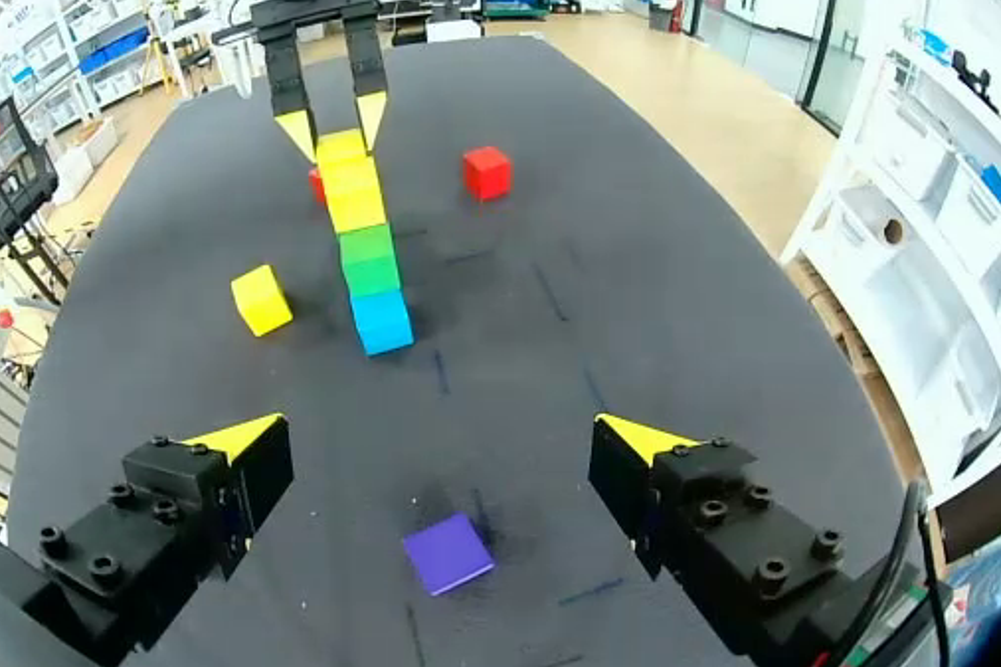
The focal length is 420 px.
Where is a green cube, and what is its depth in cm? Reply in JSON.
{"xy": [370, 270], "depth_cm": 22.8}
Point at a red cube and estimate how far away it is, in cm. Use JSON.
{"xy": [489, 171], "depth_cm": 33.4}
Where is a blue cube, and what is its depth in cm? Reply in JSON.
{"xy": [384, 323], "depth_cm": 23.9}
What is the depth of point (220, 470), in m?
0.065
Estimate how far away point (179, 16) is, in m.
1.640
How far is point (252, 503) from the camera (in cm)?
7.5
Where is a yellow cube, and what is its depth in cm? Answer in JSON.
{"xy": [260, 299], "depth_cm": 24.8}
